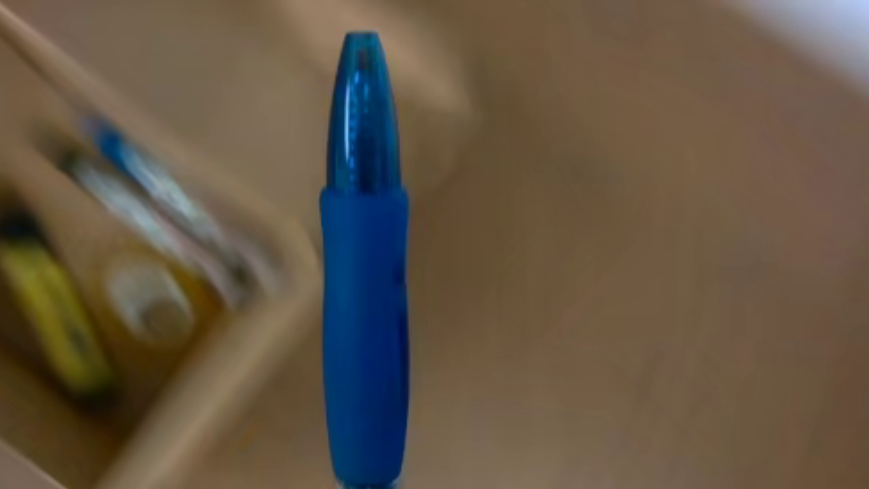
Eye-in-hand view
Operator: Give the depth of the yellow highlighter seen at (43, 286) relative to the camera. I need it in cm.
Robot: 30.4 cm
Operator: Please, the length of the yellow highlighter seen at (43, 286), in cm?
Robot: 11.3 cm
